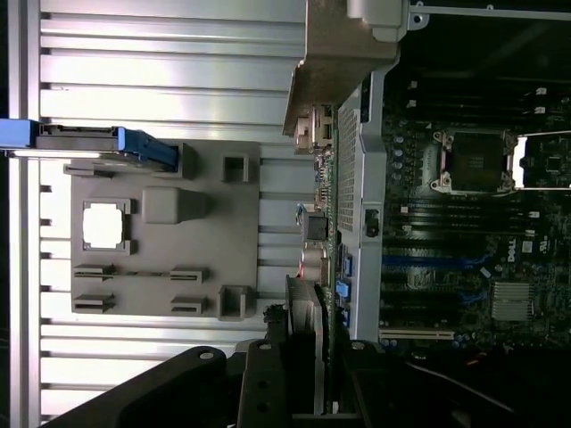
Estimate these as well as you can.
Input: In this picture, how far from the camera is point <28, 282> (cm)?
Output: Roughly 41.7 cm
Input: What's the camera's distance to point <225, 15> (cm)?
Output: Roughly 40.2 cm
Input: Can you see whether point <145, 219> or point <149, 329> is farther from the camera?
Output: Point <149, 329>
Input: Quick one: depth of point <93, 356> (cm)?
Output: Roughly 42.3 cm
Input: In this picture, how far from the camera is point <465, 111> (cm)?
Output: Roughly 39.3 cm
